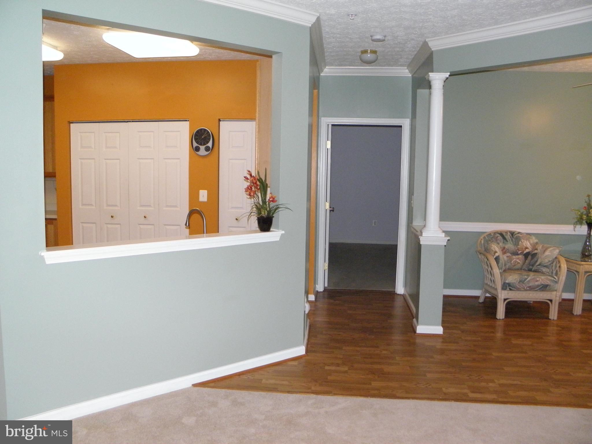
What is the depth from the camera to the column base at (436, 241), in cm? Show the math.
Opposite edges: (419, 239), (449, 238)
True size parallel to the image plane ≈ 28.5 cm
Size in the image = √((449 - 419)² + (239 - 238)²) = 30 px
Focal length ≈ 480 px
Distance = focal length · true size / size in the image = 480 · 28.5 / 30 = 456.0 cm
